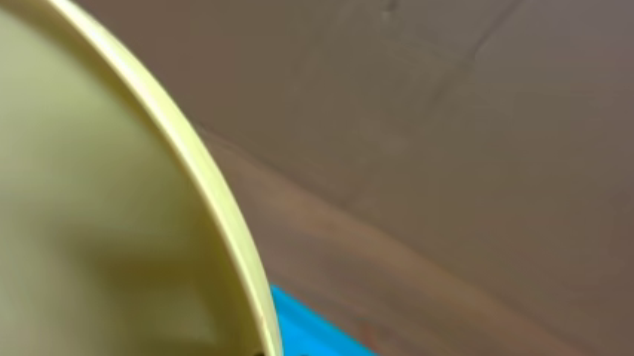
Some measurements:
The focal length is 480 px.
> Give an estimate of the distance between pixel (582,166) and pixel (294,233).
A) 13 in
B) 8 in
A
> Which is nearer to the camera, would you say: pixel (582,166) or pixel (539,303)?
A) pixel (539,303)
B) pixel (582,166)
B
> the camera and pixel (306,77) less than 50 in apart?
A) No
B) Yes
B
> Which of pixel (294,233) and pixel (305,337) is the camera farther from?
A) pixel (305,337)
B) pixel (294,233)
B
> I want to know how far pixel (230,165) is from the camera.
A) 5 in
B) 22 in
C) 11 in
B
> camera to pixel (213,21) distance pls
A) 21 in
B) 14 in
A
